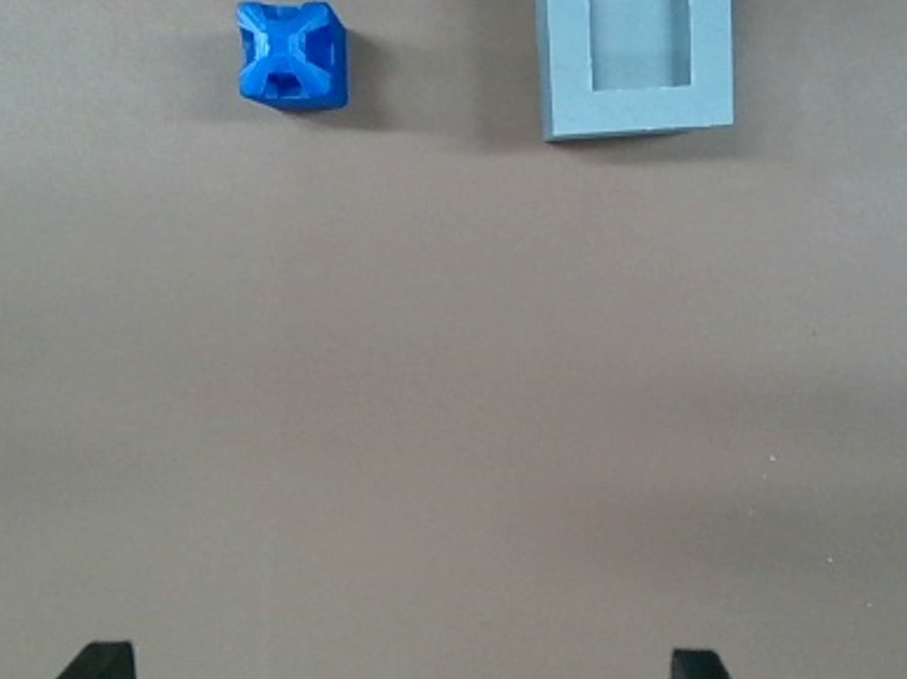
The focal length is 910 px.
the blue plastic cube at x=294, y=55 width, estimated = 5 cm
